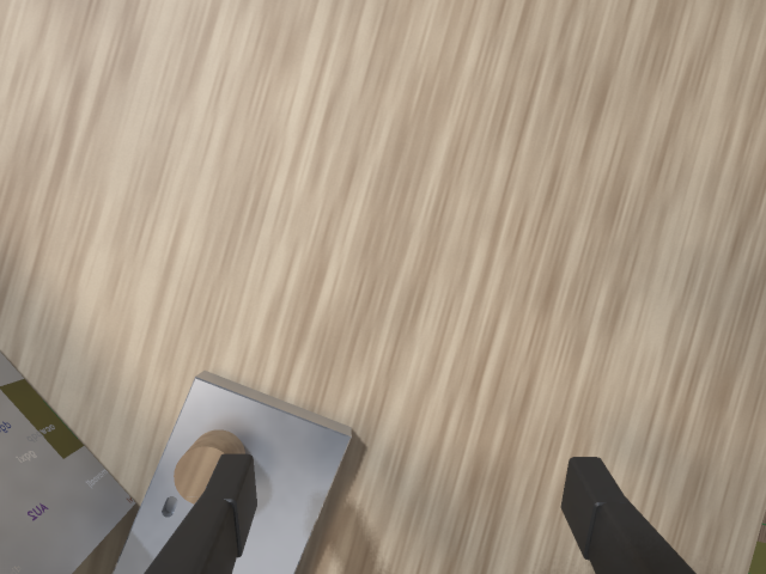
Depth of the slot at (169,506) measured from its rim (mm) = 4 millimetres
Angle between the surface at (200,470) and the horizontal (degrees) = 0 deg
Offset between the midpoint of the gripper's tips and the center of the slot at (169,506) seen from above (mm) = 83 millimetres
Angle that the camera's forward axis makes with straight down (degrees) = 5 deg
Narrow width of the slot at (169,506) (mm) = 4 millimetres
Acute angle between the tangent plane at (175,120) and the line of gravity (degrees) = 90 deg
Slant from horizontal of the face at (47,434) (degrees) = 90 deg
